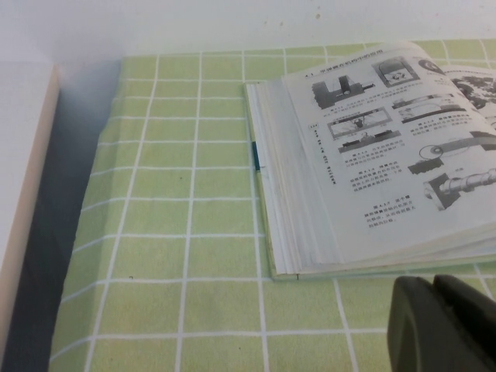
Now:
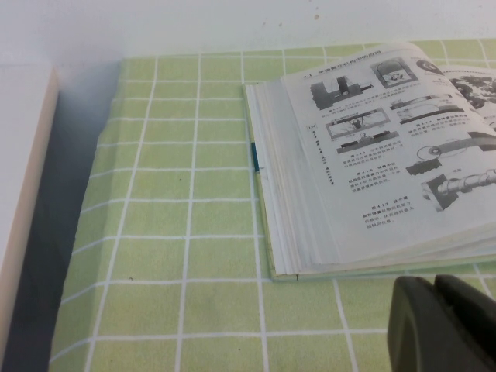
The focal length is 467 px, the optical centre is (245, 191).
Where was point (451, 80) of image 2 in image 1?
[452, 80]
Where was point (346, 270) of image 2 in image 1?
[346, 270]
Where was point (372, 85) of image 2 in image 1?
[374, 84]
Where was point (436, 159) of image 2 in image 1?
[438, 158]
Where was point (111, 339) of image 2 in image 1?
[112, 338]
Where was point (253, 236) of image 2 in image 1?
[254, 235]
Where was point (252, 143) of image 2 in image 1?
[253, 142]
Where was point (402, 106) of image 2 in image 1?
[404, 105]
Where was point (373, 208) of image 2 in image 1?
[375, 207]
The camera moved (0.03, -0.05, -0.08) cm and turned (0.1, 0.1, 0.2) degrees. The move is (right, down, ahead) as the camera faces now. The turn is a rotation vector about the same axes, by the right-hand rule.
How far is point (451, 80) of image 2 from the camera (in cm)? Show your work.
Match in image 1: (452, 80)
Lens distortion: small
Corrected for the turn = (452, 80) rotated by (-0.1, -0.1, -0.2) degrees = (451, 80)
Shift in x = 451 - 451 = 0 px, too small to triangulate
Estimated depth: about 52.8 cm
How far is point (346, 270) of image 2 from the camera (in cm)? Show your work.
Match in image 1: (346, 270)
Lens distortion: small
Corrected for the turn = (346, 270) rotated by (-0.1, -0.1, -0.2) degrees = (345, 270)
Shift in x = 345 - 346 = -1 px, too small to triangulate
Estimated depth: about 32.7 cm
